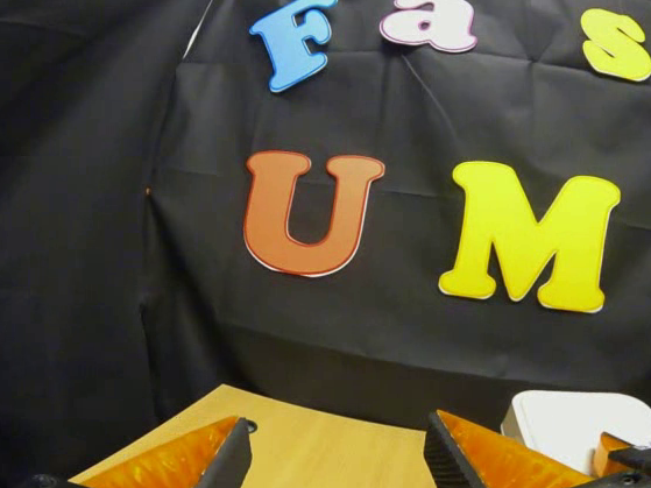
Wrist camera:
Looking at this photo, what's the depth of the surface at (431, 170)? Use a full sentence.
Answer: Measured from the camera, the surface at (431, 170) is 26.8 in away.
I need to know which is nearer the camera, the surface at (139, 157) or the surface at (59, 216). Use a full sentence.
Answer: Measured from the camera, the closer of the surface at (139, 157) and the surface at (59, 216) is the surface at (59, 216).
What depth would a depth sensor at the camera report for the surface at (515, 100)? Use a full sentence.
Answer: The distance from the camera to the surface at (515, 100) is 24.6 in.
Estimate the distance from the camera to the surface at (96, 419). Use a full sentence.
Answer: The distance from the camera to the surface at (96, 419) is 25.9 in.
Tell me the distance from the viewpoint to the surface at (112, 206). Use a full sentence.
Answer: From the viewpoint of this photo, the surface at (112, 206) is 28.3 in away.
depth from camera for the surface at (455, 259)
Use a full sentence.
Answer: Along the camera's viewing axis, the surface at (455, 259) is 26.5 in out.
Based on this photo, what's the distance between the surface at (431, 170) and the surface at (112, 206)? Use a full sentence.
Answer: The distance separating the surface at (431, 170) and the surface at (112, 206) is roughly 26.4 in.
